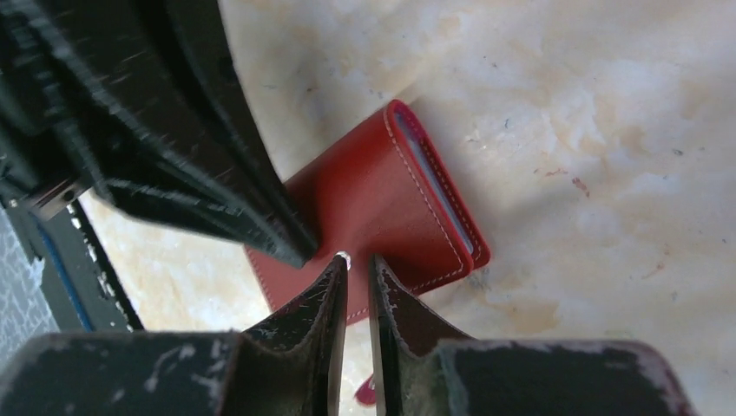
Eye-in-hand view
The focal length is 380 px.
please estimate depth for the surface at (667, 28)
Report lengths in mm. around 114mm
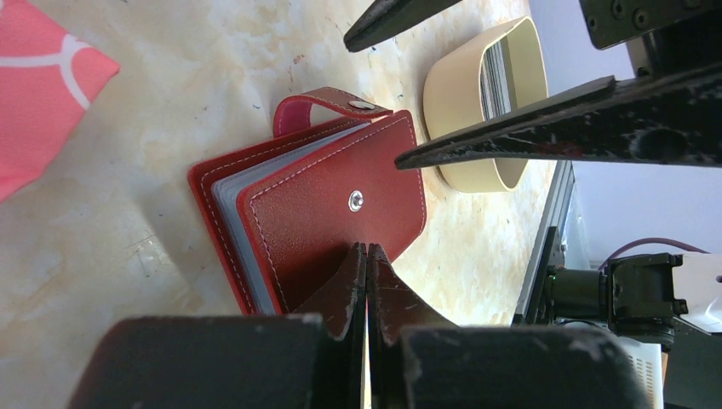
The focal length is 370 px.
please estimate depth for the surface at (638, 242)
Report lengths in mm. around 645mm
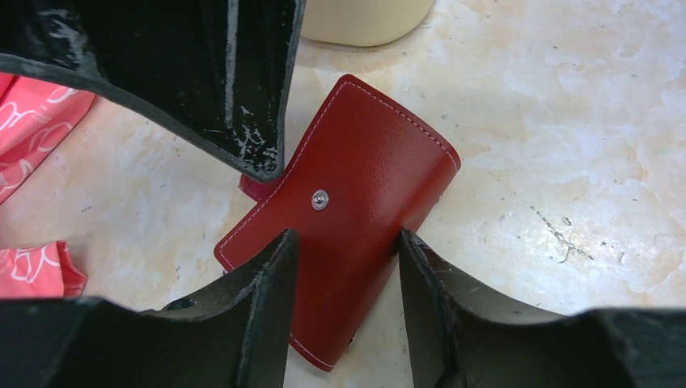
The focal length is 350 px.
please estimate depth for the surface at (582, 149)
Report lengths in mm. around 166mm
